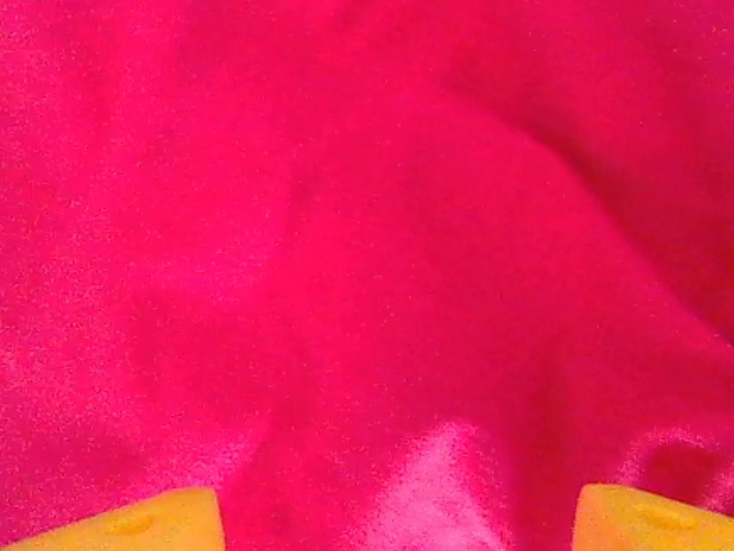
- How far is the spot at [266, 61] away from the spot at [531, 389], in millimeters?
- Around 111 millimeters
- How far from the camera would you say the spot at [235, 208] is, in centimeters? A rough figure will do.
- Around 18 centimeters
